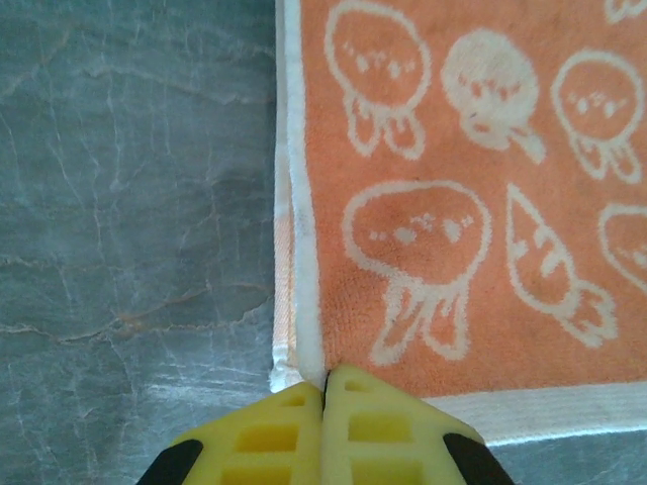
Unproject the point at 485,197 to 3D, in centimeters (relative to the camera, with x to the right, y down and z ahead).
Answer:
(7.3, -2.0, 17.3)

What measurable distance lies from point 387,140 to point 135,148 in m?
0.102

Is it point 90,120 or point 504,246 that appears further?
point 504,246

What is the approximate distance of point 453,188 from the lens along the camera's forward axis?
0.170 metres

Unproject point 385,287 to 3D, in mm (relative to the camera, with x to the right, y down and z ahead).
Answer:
(26, 17, 154)

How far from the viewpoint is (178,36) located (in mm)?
155

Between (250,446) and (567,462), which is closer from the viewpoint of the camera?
(250,446)

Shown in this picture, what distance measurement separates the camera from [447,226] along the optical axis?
16.7 centimetres

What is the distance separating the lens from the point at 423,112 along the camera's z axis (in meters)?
0.169

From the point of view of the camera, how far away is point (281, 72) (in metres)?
0.159

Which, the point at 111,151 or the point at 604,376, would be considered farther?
the point at 604,376

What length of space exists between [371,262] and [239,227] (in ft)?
0.188

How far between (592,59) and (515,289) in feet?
0.376

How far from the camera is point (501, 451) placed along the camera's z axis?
0.206 metres

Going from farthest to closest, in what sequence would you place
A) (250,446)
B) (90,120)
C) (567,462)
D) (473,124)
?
(567,462) > (473,124) > (90,120) > (250,446)

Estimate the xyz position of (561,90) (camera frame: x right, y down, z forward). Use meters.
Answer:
(0.112, -0.071, 0.182)

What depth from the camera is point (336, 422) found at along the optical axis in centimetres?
6.5

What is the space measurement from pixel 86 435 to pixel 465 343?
16.4 centimetres

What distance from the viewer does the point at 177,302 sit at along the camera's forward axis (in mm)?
167

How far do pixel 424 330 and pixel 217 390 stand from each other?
3.65 inches

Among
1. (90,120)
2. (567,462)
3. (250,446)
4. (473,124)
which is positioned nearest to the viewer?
(250,446)

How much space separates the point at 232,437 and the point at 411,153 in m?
0.135

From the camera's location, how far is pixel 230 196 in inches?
6.54
